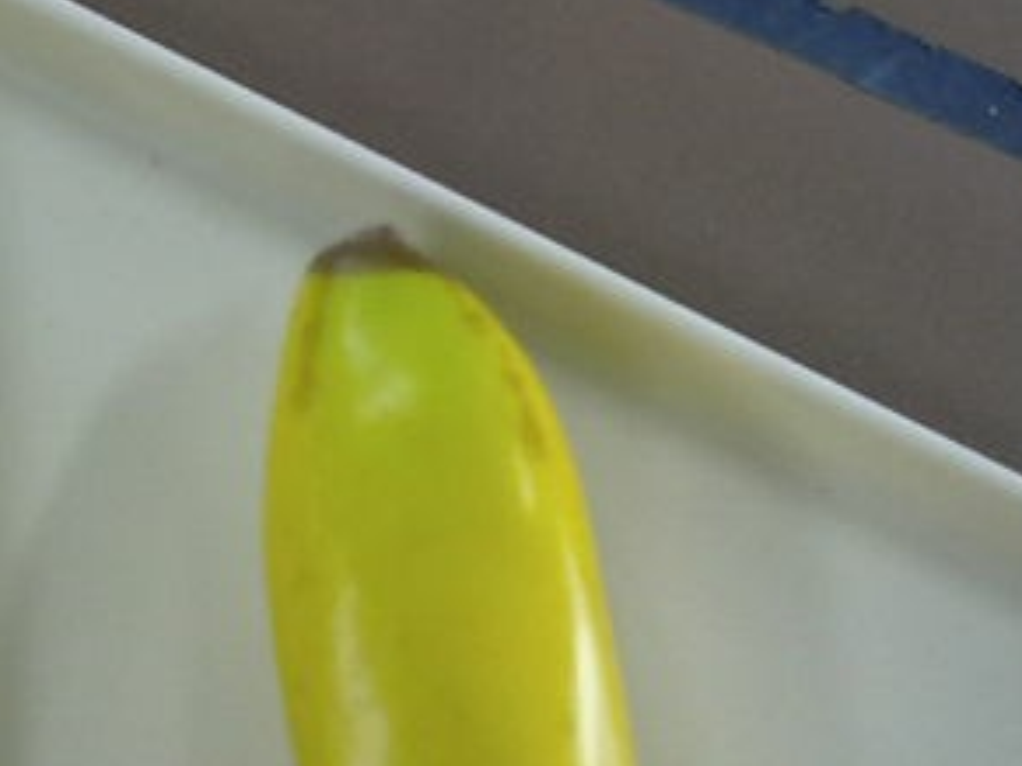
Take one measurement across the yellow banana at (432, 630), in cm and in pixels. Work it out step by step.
Physical span ≈ 3.5 cm
Endpoints: (276, 657), (604, 601)
Span in pixels = sqrt((604 - 276)^2 + (657 - 601)^2) = 333 px
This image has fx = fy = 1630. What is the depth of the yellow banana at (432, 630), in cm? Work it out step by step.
Distance = focal length * physical span / span in pixels = 1630 * 3.5 / 333 = 17.1 cm
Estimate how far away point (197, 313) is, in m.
0.197
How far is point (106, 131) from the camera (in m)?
0.200
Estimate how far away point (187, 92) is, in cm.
19.8
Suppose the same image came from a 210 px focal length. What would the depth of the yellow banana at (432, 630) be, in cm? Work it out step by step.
Distance = focal length * physical span / span in pixels = 210 * 3.5 / 333 = 2.2 cm
